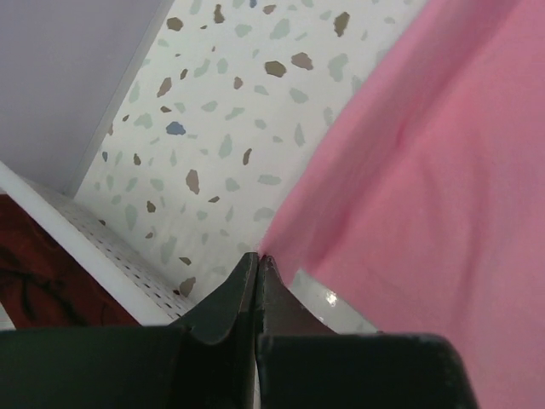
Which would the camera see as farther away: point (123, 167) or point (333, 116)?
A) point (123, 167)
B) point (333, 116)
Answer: A)
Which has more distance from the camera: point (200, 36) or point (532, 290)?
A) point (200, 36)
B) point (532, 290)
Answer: A)
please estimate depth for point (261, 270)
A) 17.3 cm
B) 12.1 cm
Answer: B)
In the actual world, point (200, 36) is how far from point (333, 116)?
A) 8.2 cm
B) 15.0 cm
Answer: B)
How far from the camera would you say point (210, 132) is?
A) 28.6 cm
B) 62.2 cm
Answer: A)
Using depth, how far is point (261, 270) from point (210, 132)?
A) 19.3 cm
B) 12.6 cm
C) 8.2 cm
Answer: A)
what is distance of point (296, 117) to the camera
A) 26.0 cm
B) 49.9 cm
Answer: A)
